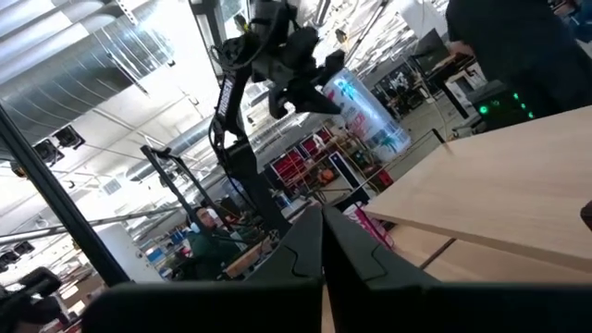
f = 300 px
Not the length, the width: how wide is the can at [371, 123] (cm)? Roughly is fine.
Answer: 6 centimeters
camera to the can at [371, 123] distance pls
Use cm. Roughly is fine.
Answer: 46 centimeters
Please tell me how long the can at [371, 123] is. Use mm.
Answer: 158 millimeters
